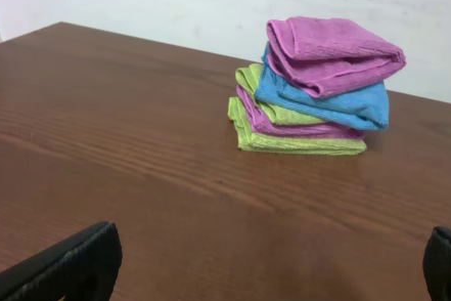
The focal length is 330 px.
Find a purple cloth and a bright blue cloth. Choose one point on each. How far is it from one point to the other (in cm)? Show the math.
Purple cloth: pixel (332, 57), depth: about 36.2 cm
Bright blue cloth: pixel (357, 109), depth: about 36.8 cm
Gap across the image: about 6.2 cm
Depth gap = 36.8 - 36.2 = 0.6 cm
Total distance = sqrt(gap across the image^2 + depth gap^2) = sqrt(6.2^2 + 0.6^2) = 6.2 cm
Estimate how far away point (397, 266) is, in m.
0.293
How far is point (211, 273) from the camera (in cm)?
26.4
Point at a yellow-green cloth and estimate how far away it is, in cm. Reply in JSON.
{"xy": [253, 141], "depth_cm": 39.0}
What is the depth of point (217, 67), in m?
0.591
